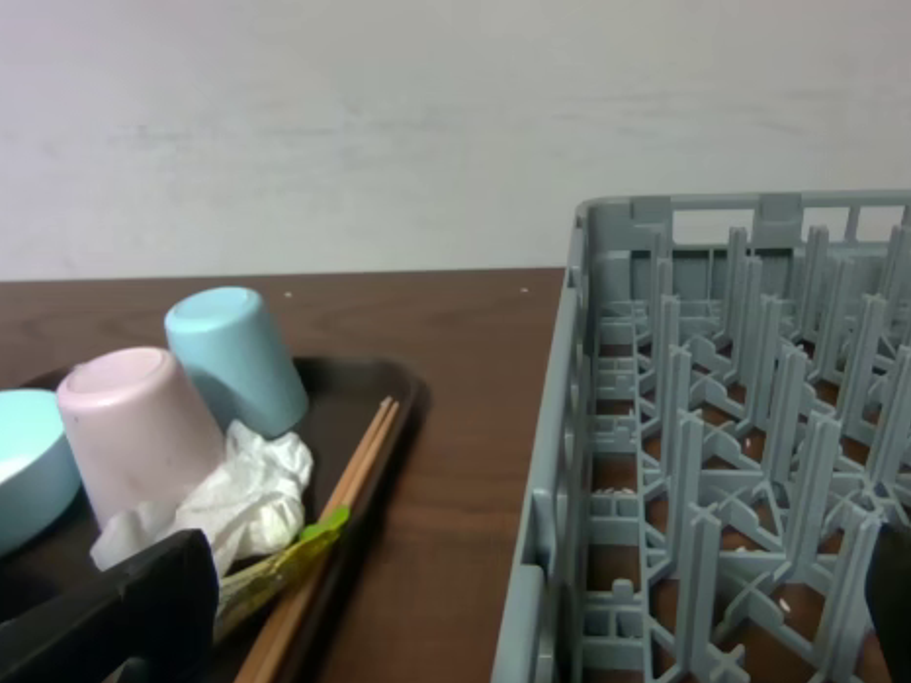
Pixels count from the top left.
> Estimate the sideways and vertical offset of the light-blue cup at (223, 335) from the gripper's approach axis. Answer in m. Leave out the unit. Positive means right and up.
-0.189, -0.074
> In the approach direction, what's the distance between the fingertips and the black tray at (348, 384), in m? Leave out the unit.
0.327
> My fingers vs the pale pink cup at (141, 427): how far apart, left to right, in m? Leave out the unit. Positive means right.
-0.198
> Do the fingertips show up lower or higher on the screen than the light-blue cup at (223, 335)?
lower
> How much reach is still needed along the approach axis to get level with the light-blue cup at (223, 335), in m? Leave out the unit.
0.264
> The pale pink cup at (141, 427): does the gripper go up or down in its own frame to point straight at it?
down
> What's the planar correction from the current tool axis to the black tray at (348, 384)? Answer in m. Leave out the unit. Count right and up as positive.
-0.142, -0.139
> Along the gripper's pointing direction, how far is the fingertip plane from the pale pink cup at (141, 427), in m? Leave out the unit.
0.190
